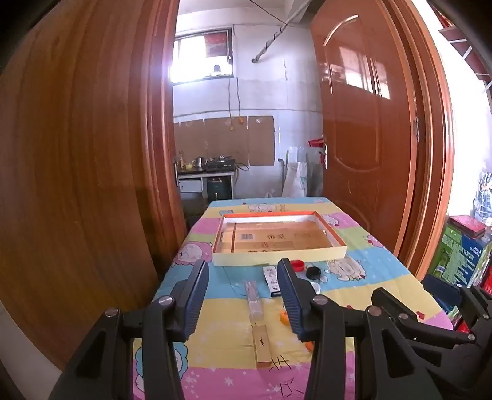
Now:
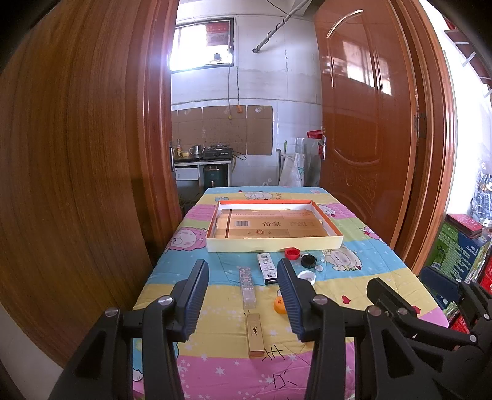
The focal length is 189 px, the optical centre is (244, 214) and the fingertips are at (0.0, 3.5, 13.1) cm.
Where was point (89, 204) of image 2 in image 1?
[96, 220]
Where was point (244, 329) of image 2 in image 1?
[251, 341]
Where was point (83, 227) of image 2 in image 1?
[91, 242]
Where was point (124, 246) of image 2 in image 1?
[131, 260]
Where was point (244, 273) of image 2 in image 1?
[250, 286]
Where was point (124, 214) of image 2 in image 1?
[130, 228]
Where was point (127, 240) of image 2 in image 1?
[134, 254]
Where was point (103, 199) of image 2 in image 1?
[110, 216]
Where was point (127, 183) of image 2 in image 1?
[132, 199]
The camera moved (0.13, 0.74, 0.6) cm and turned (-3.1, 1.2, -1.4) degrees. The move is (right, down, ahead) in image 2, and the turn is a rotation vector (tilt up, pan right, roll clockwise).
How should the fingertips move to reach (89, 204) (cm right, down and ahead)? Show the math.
In image 1: (96, 220)
Lens distortion: too large to triangulate
Depth by eye ≈ 19.0 cm
Right of the camera ≈ -20.7 cm
Down from the camera ≈ -1.3 cm
From the fingertips = (right, down, depth) - fingertips = (-20.7, -1.3, 19.0) - (0.0, 3.5, 13.1) = (-20.7, -4.8, 5.9) cm
Between the fingers? no
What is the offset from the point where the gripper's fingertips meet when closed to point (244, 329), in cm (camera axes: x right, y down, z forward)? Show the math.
In image 1: (251, 341)
Lens distortion: too large to triangulate
Depth by eye ≈ 21.8 cm
Right of the camera ≈ 0.0 cm
Down from the camera ≈ 15.2 cm
From the fingertips = (right, down, depth) - fingertips = (0.0, 15.2, 21.8) - (0.0, 3.5, 13.1) = (0.0, 11.7, 8.7) cm
Between the fingers? no
